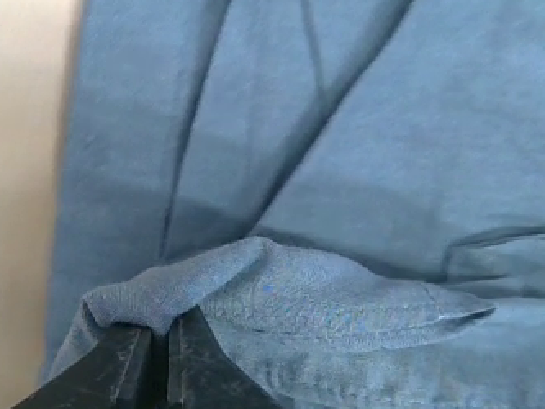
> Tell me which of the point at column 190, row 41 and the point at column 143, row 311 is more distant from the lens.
point at column 190, row 41
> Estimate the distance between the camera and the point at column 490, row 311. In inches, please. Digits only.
7.8
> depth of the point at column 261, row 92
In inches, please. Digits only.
7.1
